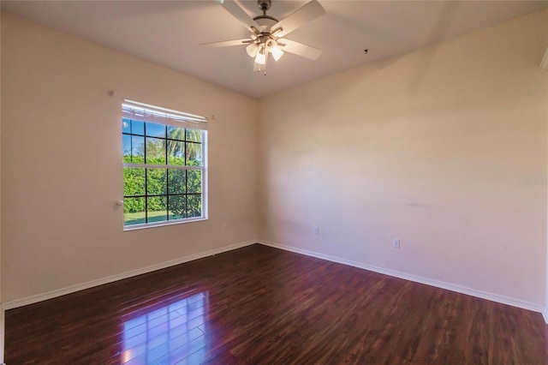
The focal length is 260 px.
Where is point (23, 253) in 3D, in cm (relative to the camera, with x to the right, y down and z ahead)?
(-244, 69, 252)

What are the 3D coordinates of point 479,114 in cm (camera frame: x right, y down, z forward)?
(216, -71, 271)

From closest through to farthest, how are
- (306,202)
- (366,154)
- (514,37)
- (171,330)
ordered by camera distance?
(171,330) < (514,37) < (366,154) < (306,202)

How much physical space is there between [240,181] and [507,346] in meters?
3.79

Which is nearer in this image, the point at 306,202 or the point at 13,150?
the point at 13,150

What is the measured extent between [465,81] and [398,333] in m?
2.63

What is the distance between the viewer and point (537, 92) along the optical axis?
244 cm

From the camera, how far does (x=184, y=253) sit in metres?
3.84

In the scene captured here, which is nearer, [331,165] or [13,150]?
[13,150]

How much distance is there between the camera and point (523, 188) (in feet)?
8.25

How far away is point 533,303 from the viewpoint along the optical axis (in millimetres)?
2469

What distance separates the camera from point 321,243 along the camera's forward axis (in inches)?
158

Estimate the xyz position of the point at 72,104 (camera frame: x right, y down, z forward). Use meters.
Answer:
(-2.16, -0.84, 2.77)

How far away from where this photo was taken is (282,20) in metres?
2.04

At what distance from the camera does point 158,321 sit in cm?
226

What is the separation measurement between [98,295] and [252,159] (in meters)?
3.03

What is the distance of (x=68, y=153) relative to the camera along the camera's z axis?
276cm

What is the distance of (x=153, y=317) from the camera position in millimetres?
2328

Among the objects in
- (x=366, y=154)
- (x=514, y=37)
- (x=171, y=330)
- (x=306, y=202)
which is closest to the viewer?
(x=171, y=330)

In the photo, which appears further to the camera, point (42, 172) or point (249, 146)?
point (249, 146)

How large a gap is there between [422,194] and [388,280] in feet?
3.67

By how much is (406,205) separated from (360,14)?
218 centimetres

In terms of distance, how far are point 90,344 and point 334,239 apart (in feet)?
9.87
